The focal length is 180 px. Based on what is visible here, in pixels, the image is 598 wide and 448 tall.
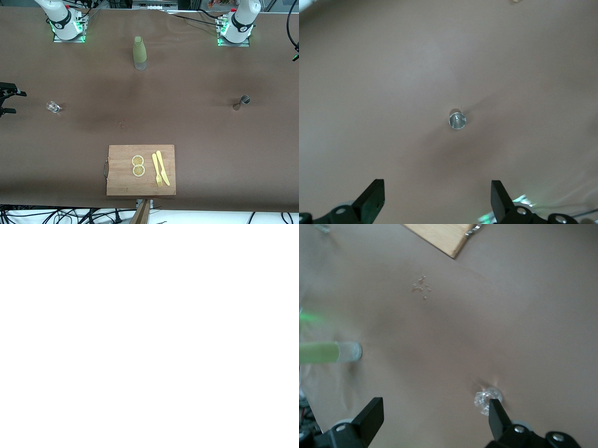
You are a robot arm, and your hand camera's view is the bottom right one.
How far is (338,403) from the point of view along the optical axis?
2.406ft

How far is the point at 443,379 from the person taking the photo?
493 mm

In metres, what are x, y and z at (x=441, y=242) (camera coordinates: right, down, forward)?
(-0.023, -0.259, 0.490)

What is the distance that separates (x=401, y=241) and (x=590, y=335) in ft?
1.908

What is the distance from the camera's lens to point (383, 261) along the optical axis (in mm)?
629

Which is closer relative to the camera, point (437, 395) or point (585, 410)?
point (585, 410)

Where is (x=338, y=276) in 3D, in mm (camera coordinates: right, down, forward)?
(-472, -257, 763)

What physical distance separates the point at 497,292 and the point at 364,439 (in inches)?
15.51

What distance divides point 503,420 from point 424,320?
44.3 cm

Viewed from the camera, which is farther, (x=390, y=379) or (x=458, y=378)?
(x=390, y=379)

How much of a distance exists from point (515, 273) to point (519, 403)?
0.291m

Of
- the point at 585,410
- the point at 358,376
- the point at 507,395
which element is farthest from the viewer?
the point at 358,376

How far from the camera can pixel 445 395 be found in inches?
19.21

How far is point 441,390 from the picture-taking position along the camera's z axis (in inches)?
19.43

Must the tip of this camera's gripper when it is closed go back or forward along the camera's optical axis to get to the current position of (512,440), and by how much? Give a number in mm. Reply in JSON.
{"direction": "back", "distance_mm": 68}

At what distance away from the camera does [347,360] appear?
0.643m

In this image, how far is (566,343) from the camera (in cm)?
35.7

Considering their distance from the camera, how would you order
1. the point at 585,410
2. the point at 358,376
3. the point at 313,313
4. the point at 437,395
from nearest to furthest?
the point at 585,410 < the point at 437,395 < the point at 358,376 < the point at 313,313

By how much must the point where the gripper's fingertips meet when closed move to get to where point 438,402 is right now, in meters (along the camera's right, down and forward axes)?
(-0.022, 0.123, 0.335)

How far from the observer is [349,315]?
2.345 ft

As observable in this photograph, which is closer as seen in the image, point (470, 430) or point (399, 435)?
point (470, 430)

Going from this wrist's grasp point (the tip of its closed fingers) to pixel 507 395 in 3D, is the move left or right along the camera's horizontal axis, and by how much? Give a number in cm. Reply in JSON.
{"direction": "right", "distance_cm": 14.2}

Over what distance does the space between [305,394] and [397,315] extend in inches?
27.46

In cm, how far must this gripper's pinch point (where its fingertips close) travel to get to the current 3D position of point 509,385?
28.9

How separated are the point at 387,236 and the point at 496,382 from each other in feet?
1.950

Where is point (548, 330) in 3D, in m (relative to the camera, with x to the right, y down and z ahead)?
(0.205, -0.013, 0.373)

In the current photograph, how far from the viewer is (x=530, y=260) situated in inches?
15.55
